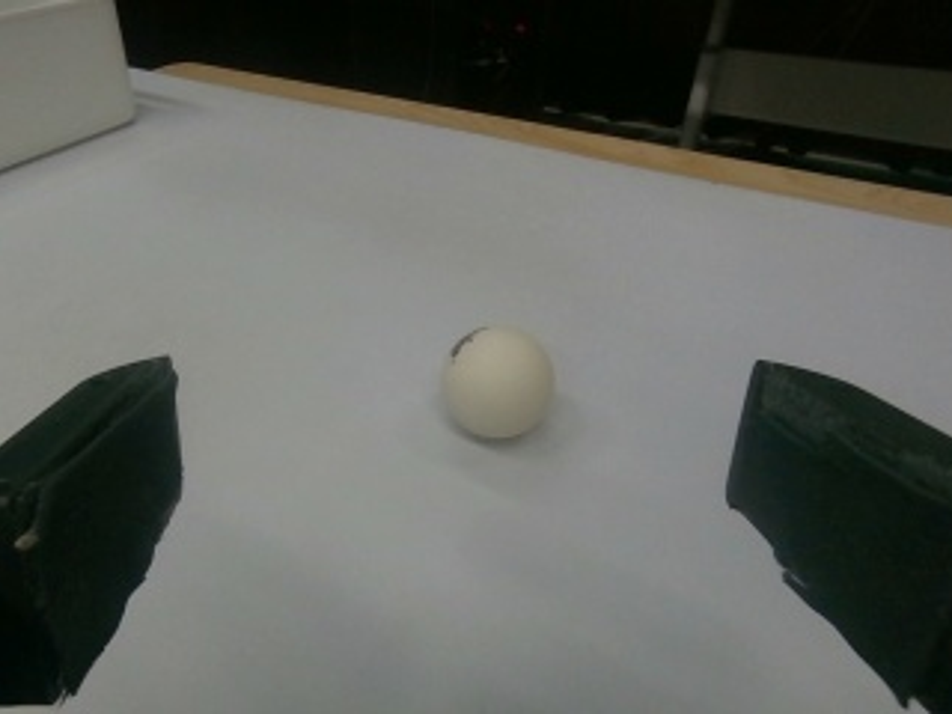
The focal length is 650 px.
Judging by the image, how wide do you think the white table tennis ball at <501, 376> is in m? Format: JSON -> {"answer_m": 0.037}
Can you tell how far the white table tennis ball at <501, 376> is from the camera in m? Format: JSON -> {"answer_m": 0.218}
